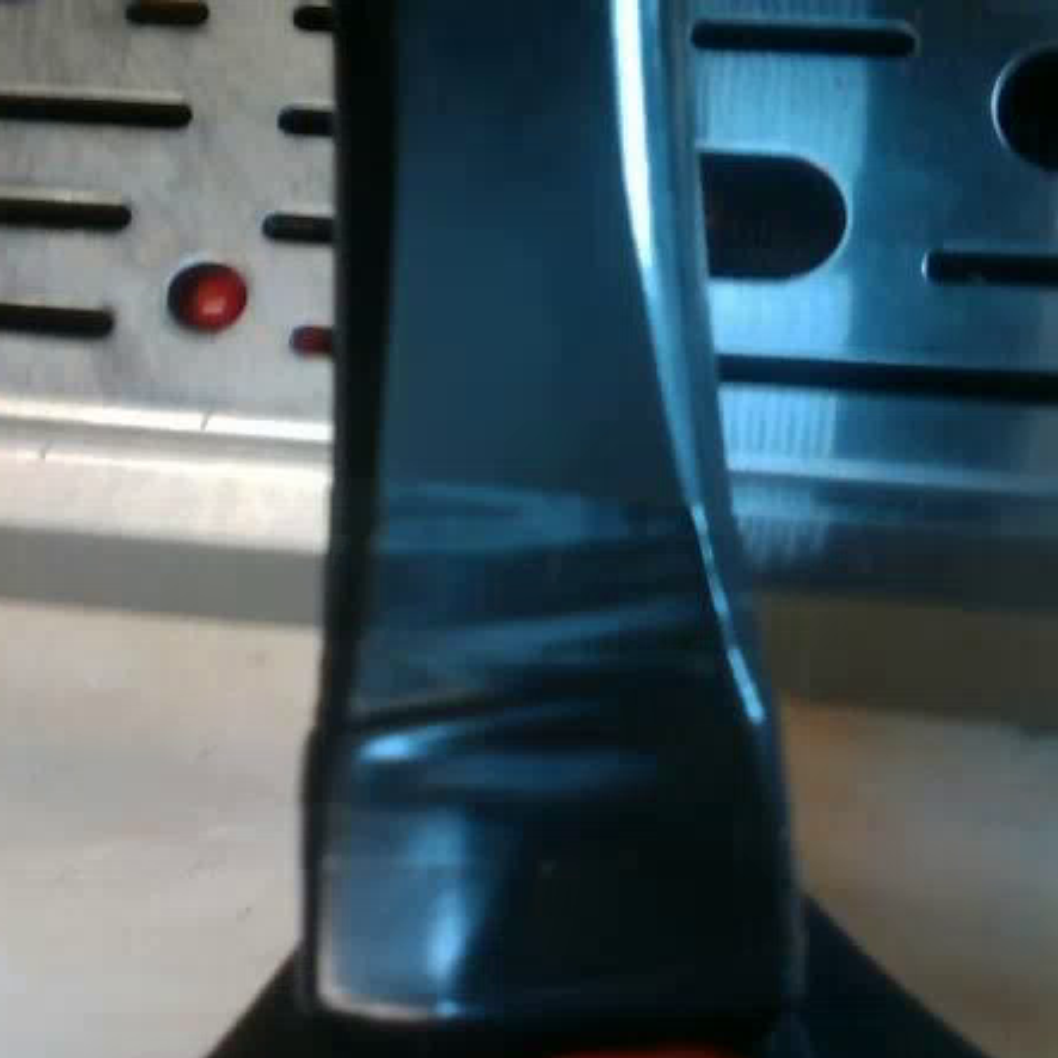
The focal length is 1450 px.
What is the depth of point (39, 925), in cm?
23.9
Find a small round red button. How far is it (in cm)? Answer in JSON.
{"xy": [208, 292], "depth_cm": 19.8}
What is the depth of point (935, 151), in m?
0.190
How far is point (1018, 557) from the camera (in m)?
0.184
